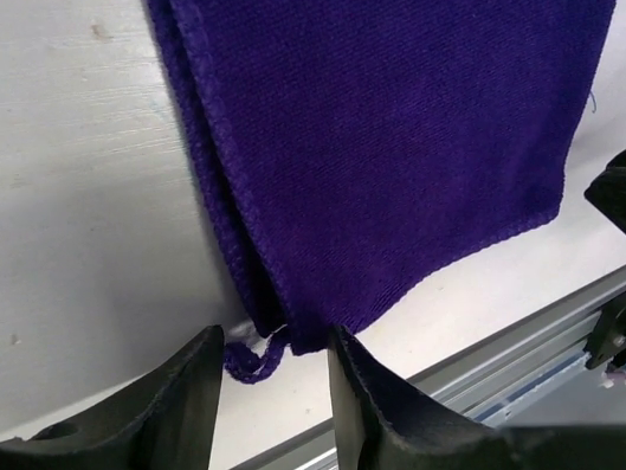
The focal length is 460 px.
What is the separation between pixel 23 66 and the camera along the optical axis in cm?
8.7

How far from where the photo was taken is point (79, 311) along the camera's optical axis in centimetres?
11.9

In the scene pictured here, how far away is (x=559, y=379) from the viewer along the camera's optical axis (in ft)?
1.158

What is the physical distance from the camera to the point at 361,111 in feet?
0.421

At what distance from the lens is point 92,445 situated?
5.9 centimetres

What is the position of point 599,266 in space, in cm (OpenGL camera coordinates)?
(18.2, -2.0, -29.5)

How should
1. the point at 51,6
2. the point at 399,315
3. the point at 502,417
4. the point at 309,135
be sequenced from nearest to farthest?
the point at 51,6 < the point at 309,135 < the point at 399,315 < the point at 502,417

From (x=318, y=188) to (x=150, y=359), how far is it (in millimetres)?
73

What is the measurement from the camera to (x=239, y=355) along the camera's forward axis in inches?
6.03

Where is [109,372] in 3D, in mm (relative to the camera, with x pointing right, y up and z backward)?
(-61, -41, -133)

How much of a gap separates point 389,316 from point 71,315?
126mm

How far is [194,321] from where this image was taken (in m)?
0.141

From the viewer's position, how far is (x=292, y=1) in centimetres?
10.3

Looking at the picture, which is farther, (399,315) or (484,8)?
(399,315)

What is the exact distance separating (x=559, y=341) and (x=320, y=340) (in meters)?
0.239

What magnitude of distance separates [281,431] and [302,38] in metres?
0.160

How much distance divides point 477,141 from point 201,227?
0.322 ft

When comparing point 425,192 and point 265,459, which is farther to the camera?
point 265,459

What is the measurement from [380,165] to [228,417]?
0.111 m

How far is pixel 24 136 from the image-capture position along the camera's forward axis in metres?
0.093

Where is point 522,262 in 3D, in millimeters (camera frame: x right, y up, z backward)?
(107, -14, -237)

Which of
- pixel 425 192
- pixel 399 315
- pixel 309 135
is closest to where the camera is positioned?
pixel 309 135

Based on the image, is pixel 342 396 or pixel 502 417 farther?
pixel 502 417
